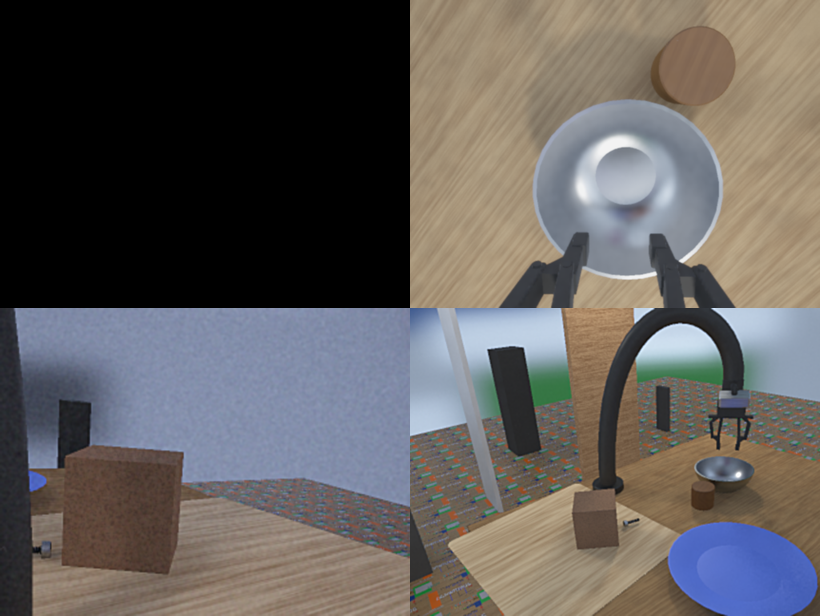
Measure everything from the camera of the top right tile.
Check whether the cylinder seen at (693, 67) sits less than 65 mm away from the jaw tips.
no
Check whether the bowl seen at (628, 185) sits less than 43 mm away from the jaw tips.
no
